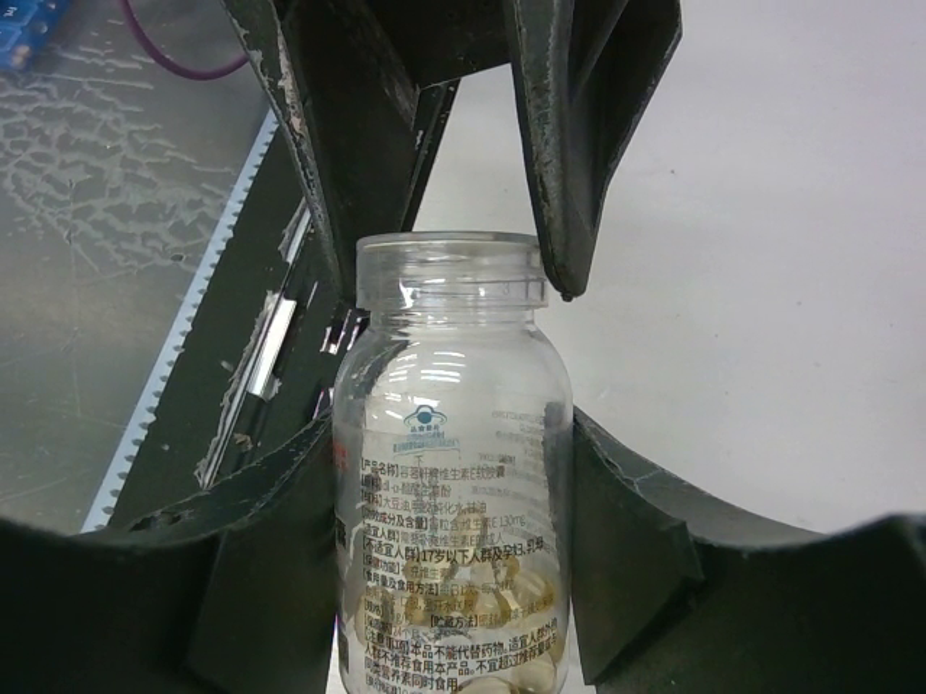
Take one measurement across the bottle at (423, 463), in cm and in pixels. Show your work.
True span ≈ 4.7 cm
Edge pixels: (336, 463), (570, 463)
Span in pixels = 570 − 336 = 234 px
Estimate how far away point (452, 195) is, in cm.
41.5
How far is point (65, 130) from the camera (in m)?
0.450
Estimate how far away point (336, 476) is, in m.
0.113
